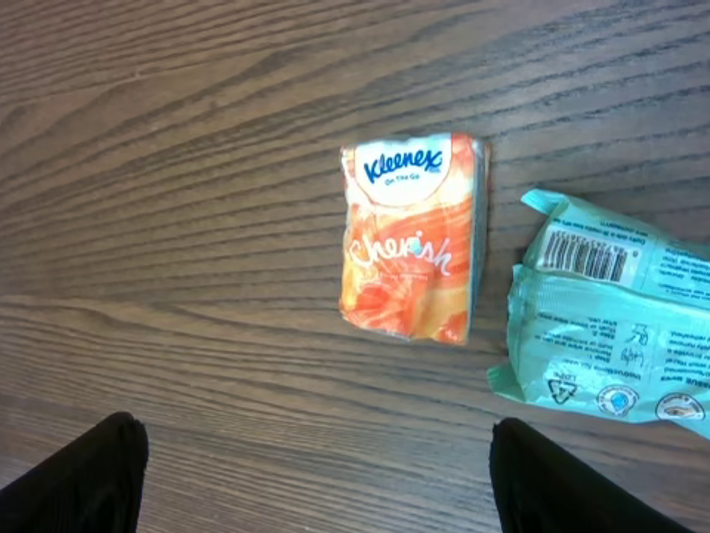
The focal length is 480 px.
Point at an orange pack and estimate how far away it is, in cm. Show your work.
Location: (410, 243)
Edges: (412, 337), (414, 138)
Apparent size = sqrt((414 - 412)**2 + (337 - 138)**2) = 199 px
Real size ~ 7.4 cm
Distance = focal length * real size / apparent size = 480 * 7.4 / 199 = 17.8 cm
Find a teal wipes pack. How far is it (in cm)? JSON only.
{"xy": [666, 348], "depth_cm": 15.1}
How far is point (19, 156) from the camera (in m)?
0.30
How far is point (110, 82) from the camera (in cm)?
25.7
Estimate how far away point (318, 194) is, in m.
0.22
